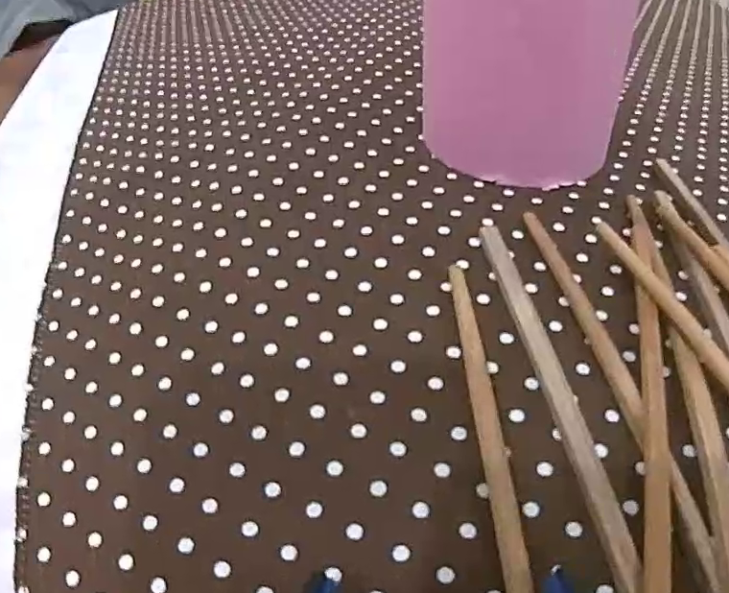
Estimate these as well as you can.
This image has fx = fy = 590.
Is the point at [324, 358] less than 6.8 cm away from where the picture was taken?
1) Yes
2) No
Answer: 2
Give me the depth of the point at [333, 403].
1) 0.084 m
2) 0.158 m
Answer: 2
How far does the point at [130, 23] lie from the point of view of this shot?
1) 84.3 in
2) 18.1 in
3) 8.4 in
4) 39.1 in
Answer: 2
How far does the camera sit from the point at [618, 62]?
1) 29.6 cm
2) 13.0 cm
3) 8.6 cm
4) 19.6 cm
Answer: 4
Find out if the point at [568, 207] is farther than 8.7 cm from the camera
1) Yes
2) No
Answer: 1
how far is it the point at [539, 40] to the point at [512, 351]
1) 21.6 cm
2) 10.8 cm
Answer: 2
